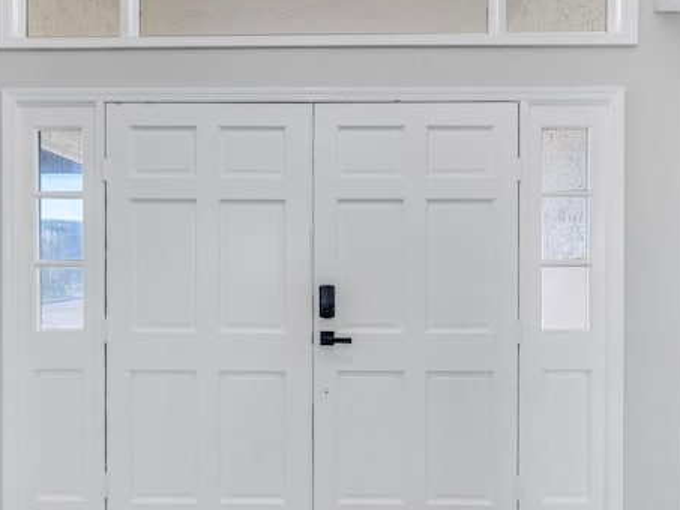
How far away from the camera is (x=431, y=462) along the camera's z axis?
2.58 m

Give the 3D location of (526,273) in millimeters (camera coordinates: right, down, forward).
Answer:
(848, 89, 2623)

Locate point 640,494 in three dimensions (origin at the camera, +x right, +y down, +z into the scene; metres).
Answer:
(1.37, 1.10, 2.61)

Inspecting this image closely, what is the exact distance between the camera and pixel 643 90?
268 cm

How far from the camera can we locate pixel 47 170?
258 cm

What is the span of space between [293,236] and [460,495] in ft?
4.67

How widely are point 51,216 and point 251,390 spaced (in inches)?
49.1

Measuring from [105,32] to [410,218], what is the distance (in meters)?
1.67

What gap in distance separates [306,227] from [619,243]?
1.41 m

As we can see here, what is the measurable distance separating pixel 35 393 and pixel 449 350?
194 cm

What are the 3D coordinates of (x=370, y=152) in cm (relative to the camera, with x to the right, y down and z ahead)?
(13, -47, 262)

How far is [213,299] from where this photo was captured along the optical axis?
8.41 ft

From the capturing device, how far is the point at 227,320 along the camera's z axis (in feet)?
8.42

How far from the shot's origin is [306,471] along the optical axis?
255cm

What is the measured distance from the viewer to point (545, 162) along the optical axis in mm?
2681

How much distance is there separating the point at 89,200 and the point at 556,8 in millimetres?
2350

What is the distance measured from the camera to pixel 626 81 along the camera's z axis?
8.77 feet

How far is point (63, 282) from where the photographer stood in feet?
8.41
